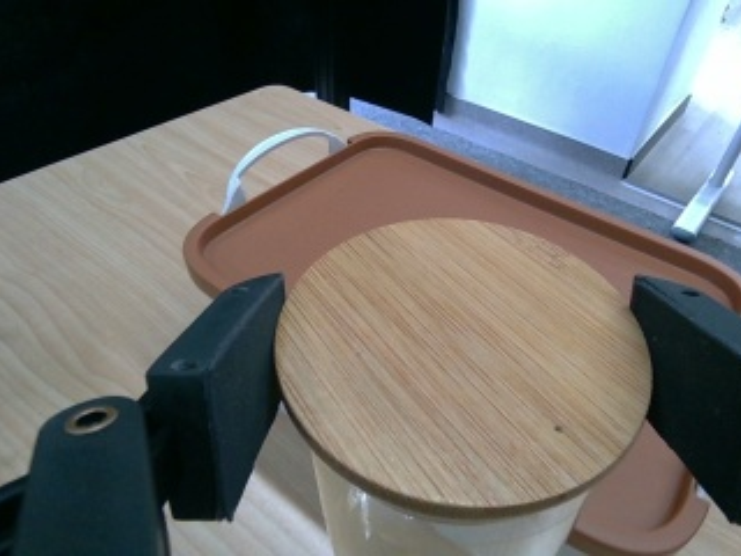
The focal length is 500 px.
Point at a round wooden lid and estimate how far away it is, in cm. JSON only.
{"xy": [464, 364], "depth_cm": 7.4}
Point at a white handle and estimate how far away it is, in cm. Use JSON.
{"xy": [304, 133], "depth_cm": 30.4}
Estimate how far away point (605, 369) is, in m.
0.074
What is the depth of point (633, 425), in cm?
6.7
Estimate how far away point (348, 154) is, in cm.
33.4
